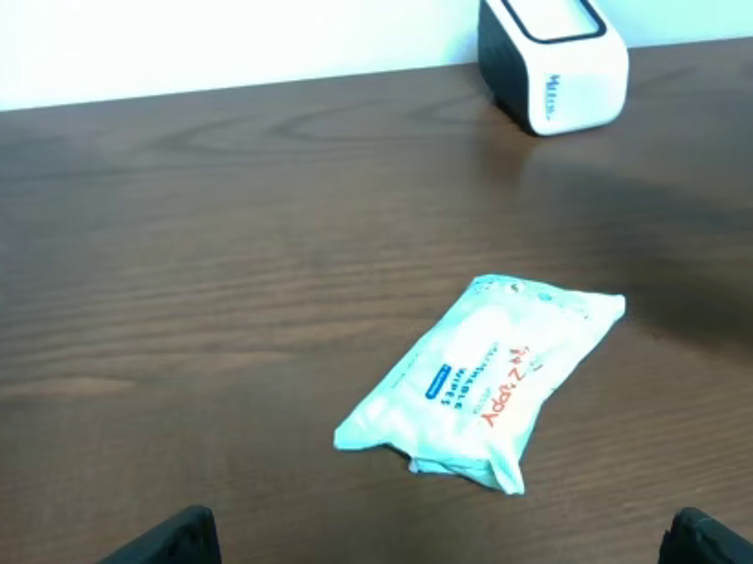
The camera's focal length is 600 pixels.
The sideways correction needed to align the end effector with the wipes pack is 0.7 cm right.
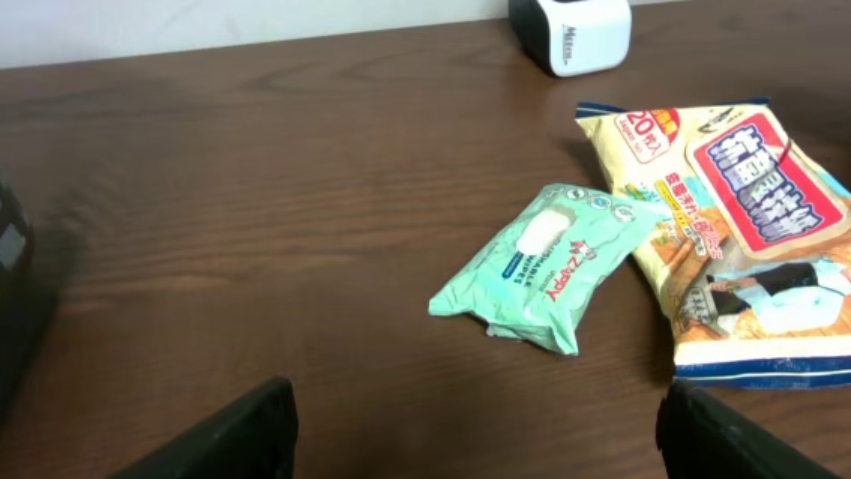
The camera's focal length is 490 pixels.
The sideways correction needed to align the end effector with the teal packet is 2.7 cm right.
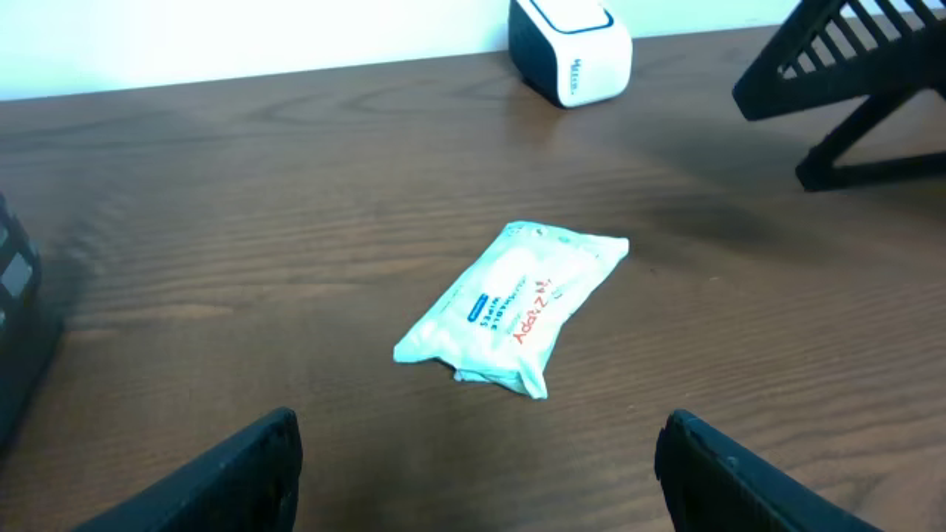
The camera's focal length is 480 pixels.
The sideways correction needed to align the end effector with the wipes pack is 0.7 cm right.
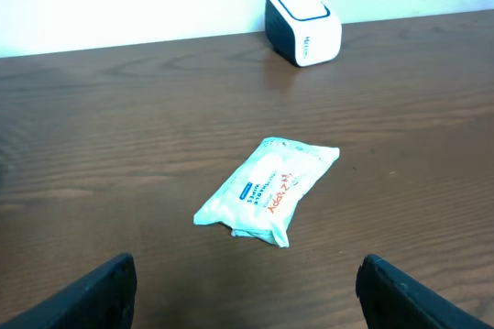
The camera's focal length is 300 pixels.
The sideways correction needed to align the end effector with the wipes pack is 0.7 cm right.
